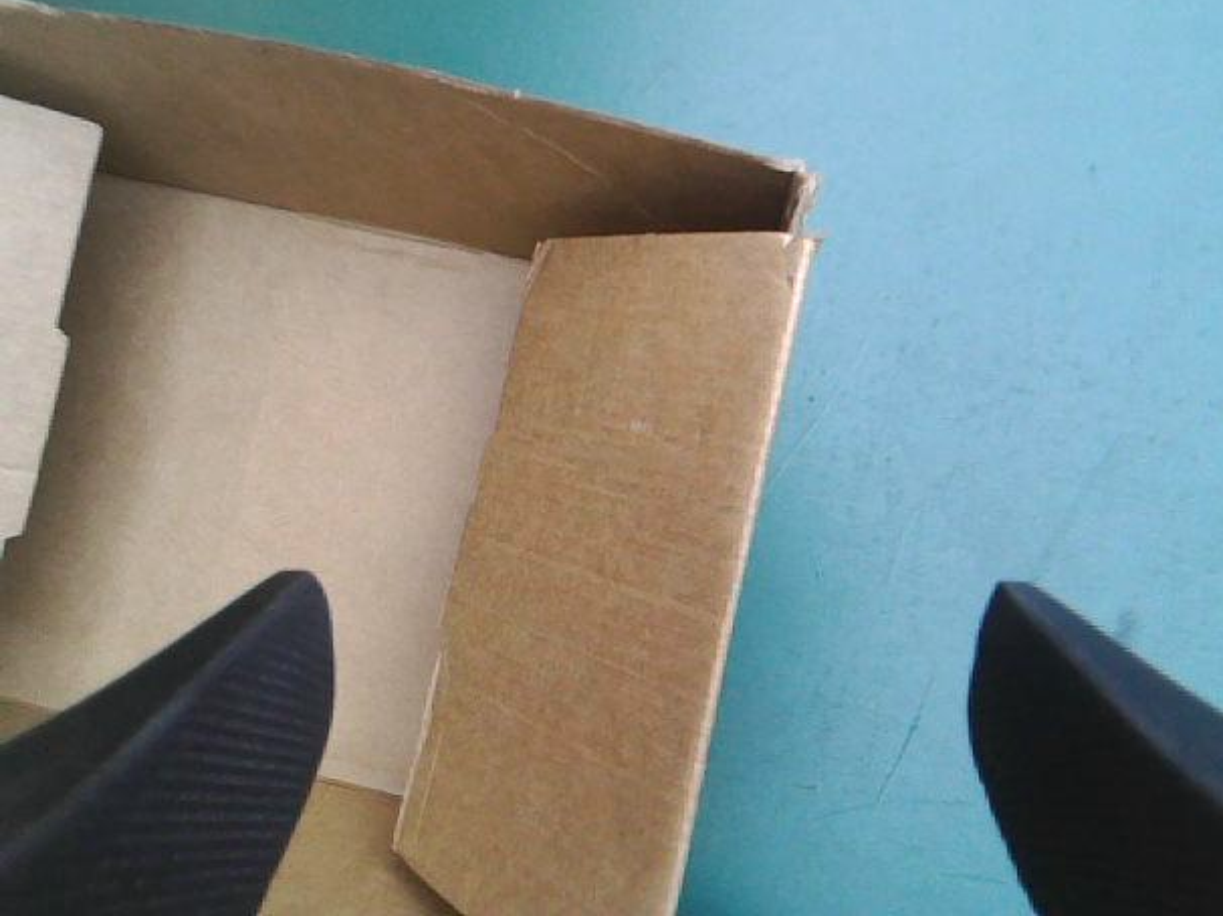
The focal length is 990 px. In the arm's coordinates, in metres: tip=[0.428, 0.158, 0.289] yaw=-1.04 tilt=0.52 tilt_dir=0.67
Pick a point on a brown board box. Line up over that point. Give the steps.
Brown board box: pixel (428, 339)
Going straight down, the gripper lands at: (692, 581)
Gap right in the picture ≈ -0.089 m
Gap up in the picture ≈ 0.079 m
Picture right, in the arm's axes = (cos(yaw), sin(yaw)) = (cos(-1.04), sin(-1.04)) = (0.506, -0.862)
Picture up, in the arm's axes = (-sin(yaw), cos(yaw)) = (0.862, 0.506)
Move = gap right × picture right + gap up × picture up = -0.089 × (0.506, -0.862) + 0.079 × (0.862, 0.506) = (0.023, 0.117) m
Target = tip + move = (0.428, 0.158) + (0.023, 0.117) = (0.451, 0.275) m
Length of the move = √(0.023² + 0.117²) = 0.119 m
Already lined up (within 0.02 m)? 0.119 ≥ 0.02, so no
